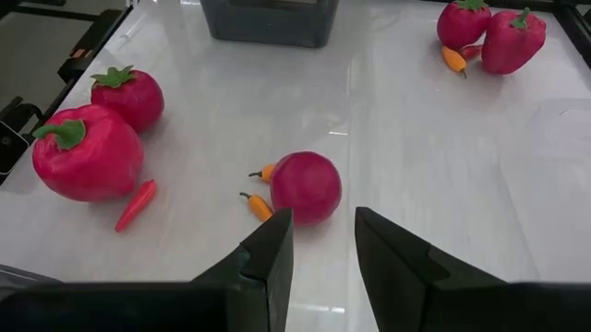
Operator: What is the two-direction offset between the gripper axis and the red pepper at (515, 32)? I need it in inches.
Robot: 10.6 in to the right; 3.3 in up
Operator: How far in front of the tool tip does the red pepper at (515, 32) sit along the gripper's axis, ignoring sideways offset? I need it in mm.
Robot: around 322 mm
